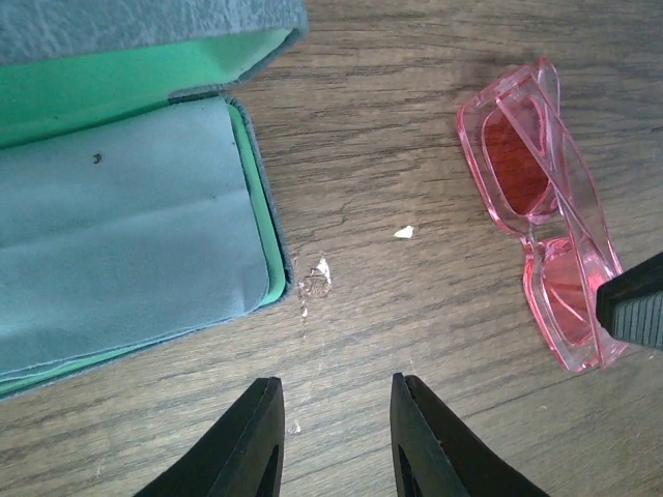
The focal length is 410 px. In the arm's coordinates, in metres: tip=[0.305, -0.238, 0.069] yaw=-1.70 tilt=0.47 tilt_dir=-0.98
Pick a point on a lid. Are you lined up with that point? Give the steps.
Lid: at (90, 44)
Where the gripper would land: (279, 326)
Gap right in the picture ≈ -0.042 m
Gap up in the picture ≈ 0.066 m
Picture right, in the arm's axes = (cos(yaw), sin(yaw)) = (cos(-1.70), sin(-1.70)) = (-0.129, -0.992)
Picture up, in the arm's axes = (-sin(yaw), cos(yaw)) = (0.992, -0.129)
Move = gap right * picture right + gap up * picture up = -0.042 * (-0.129, -0.992) + 0.066 * (0.992, -0.129) = (0.071, 0.033) m
Target = tip + move = (0.305, -0.238) + (0.071, 0.033) = (0.376, -0.205) m
Distance to move = sqrt(0.071^2 + 0.033^2) = 0.078 m
Lined up (within 0.02 m)? 0.078 >= 0.02, so no
